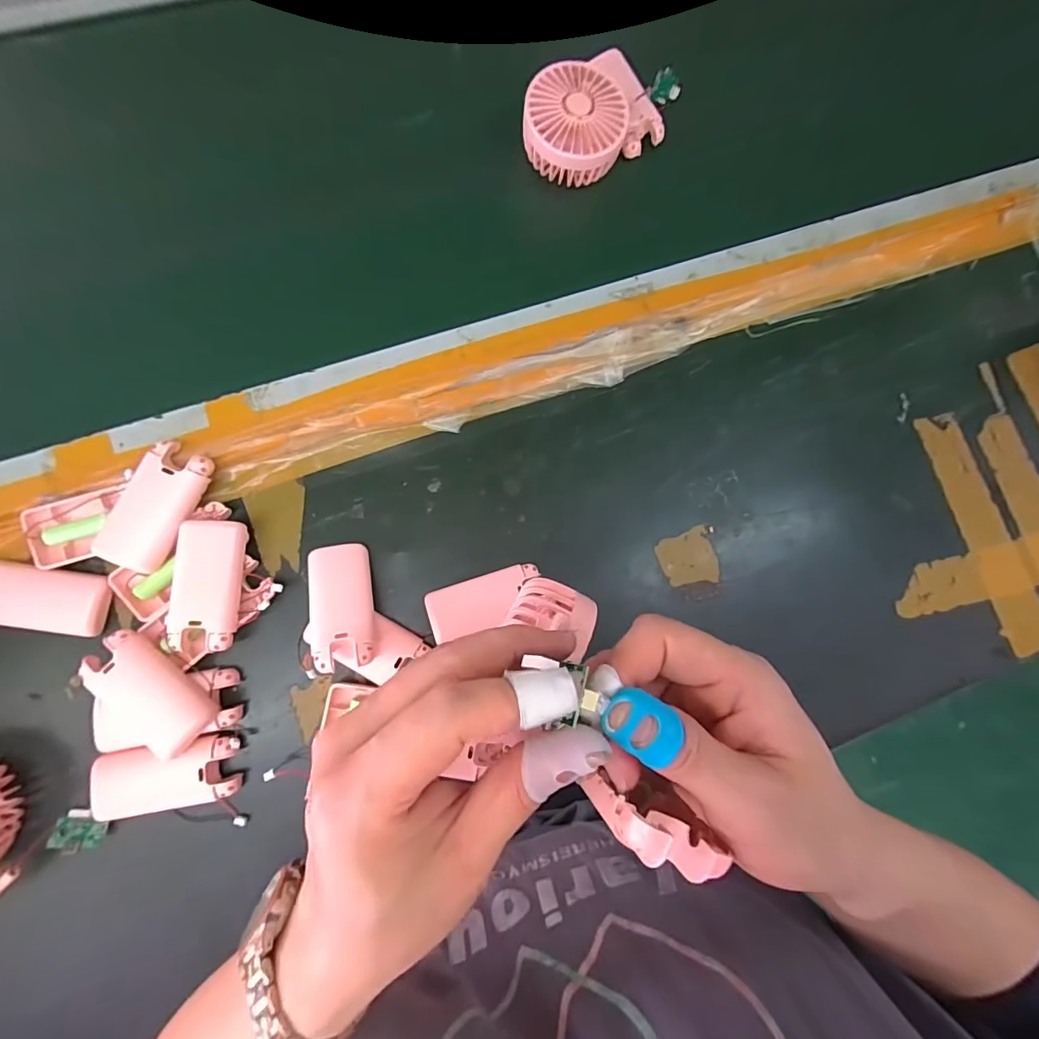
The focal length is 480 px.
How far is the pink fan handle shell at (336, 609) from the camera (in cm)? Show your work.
Endpoints: (331, 546), (331, 673)
Physical span ≈ 9.5 cm
Span in the image = 673 − 546 = 127 px
Depth = focal length × physical span / span in the image = 480 × 9.5 / 127 = 35.9 cm
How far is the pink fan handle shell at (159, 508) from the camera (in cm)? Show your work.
Endpoints: (178, 443), (109, 563)
Physical span ≈ 10.2 cm
Span in the image = √((178 − 109)² + (563 − 443)²) = 138 px
Depth = focal length × physical span / span in the image = 480 × 10.2 / 138 = 35.5 cm
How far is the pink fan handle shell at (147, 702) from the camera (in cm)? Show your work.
Endpoints: (103, 640), (204, 731)
Physical span ≈ 9.7 cm
Span in the image = √((204 − 103)² + (731 − 640)²) = 136 px
Depth = focal length × physical span / span in the image = 480 × 9.7 / 136 = 34.2 cm
